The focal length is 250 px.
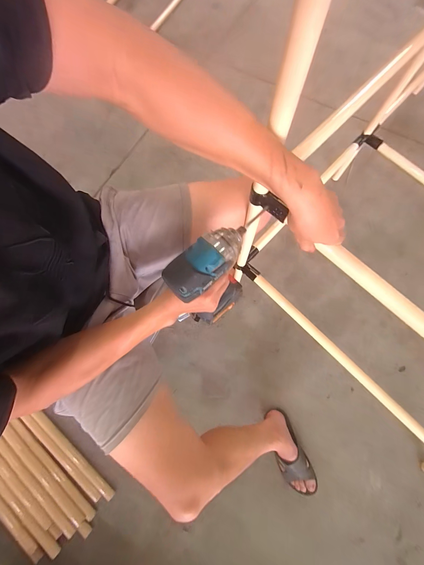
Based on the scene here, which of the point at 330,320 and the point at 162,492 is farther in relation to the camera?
the point at 330,320

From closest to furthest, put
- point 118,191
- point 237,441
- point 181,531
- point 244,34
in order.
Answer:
point 118,191
point 237,441
point 181,531
point 244,34

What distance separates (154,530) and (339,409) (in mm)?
702

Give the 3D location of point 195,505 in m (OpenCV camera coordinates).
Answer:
(-0.027, 0.379, 0.417)

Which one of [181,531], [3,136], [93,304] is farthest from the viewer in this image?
[181,531]

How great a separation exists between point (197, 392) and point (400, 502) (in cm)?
70.4

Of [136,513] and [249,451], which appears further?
[136,513]

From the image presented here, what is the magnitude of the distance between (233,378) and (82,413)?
1.820 feet

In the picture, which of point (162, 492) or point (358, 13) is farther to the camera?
point (358, 13)

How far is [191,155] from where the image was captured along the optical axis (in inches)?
44.00

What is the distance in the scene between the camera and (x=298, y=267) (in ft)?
3.303

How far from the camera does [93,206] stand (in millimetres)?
504

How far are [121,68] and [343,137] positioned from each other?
122.4cm

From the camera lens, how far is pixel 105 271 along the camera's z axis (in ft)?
1.451

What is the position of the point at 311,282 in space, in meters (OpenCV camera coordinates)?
(0.396, -0.001, 0.982)

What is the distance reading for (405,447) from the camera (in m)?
0.792

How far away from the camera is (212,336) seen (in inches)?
35.84

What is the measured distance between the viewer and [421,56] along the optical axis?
24.24 inches

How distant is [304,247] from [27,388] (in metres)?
0.438

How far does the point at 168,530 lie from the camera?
75.2 cm

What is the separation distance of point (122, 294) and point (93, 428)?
0.231 metres

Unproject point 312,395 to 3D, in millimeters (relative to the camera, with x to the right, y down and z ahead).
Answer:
(353, 396, 862)

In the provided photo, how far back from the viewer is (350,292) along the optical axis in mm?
996
